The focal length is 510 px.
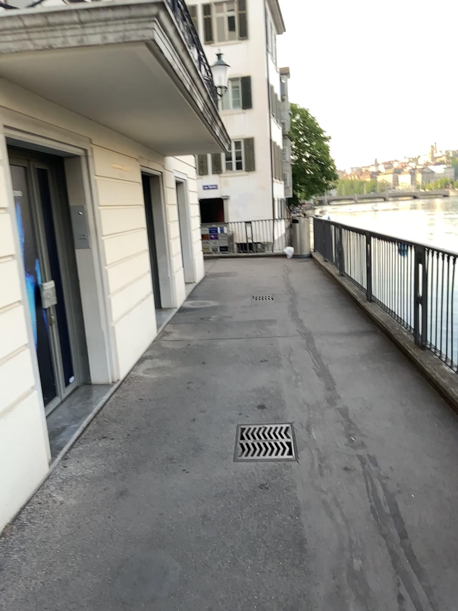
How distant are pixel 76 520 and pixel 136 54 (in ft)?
8.26

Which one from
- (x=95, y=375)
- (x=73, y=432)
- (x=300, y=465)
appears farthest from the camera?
(x=95, y=375)

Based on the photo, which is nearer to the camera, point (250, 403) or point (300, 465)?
point (300, 465)

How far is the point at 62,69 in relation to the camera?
2844 mm

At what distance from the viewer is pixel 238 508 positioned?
2762mm

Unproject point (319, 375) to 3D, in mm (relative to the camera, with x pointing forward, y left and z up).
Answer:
(4742, -836, -662)

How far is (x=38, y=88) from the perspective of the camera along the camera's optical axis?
3236mm

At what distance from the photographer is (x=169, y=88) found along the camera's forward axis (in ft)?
11.4

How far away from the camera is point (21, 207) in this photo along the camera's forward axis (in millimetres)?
3195

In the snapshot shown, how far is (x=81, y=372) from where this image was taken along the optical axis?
185 inches

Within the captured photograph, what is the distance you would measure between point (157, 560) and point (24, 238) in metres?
2.06

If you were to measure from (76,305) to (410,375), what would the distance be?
3.10 m

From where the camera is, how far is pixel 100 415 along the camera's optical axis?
4102mm

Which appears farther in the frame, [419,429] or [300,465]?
[419,429]

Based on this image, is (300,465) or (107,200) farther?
(107,200)

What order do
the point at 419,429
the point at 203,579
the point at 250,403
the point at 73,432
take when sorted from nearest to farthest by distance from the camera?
the point at 203,579 < the point at 419,429 < the point at 73,432 < the point at 250,403

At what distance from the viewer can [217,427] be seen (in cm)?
380

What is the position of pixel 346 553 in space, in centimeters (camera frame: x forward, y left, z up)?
(236, -54, -116)

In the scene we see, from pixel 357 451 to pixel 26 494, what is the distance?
204 cm

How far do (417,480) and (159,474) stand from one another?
1.53 m

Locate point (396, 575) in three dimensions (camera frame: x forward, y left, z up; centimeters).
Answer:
(221, -72, -118)

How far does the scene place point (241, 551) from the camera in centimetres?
242

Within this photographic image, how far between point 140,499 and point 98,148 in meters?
3.11
